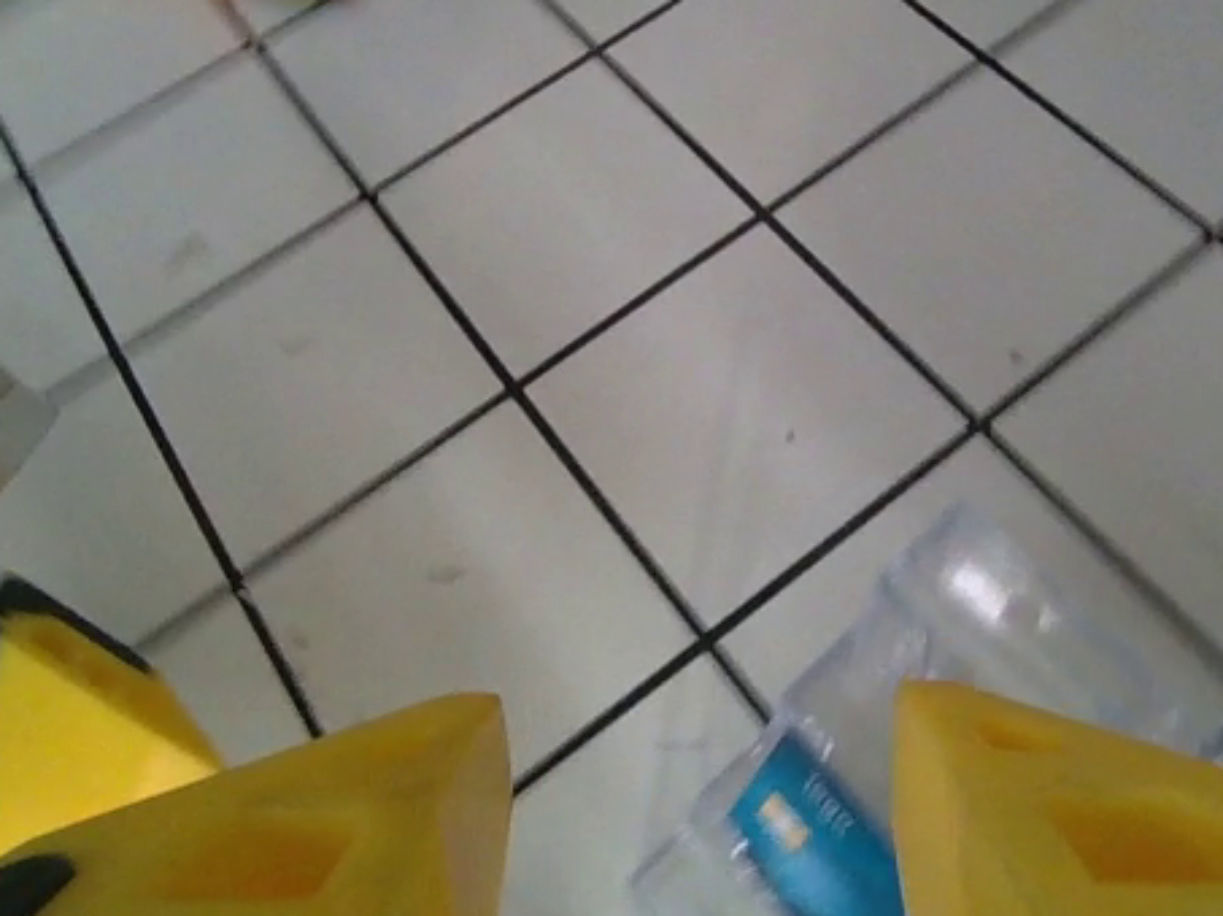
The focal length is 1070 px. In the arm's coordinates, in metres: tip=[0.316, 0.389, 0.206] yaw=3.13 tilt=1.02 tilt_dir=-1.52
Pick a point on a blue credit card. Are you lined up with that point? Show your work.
Blue credit card: at (819, 852)
Spot straight below the gripper: (768, 897)
Offset right in the image ≈ 0.012 m
Offset up in the image ≈ 0.006 m
Image right, in the arm's axes = (cos(yaw), sin(yaw)) = (cos(3.13), sin(3.13)) = (-1.000, 0.012)
Image up, in the arm's axes = (-sin(yaw), cos(yaw)) = (-0.012, -1.000)
Move = offset right · image right + offset up · image up = 0.012 · (-1.000, 0.012) + 0.006 · (-0.012, -1.000) = (-0.012, -0.006) m
New position = tip + move = (0.316, 0.389) + (-0.012, -0.006) = (0.304, 0.383) m
Distance to move = √((-0.012)² + (-0.006)²) = 0.013 m
Lined up (within 0.02 m)? 0.013 < 0.02, so yes
